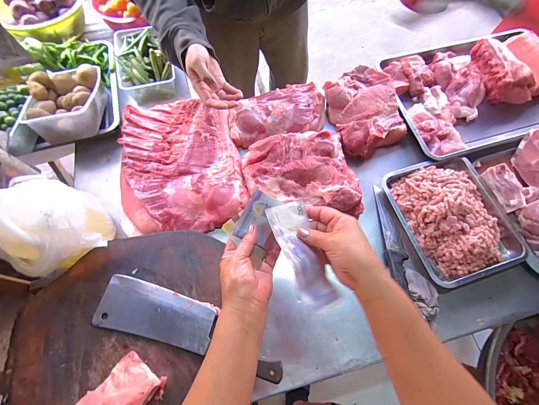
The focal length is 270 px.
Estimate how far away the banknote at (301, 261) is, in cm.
37.4
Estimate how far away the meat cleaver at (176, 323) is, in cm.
49.1
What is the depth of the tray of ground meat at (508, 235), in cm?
65.9
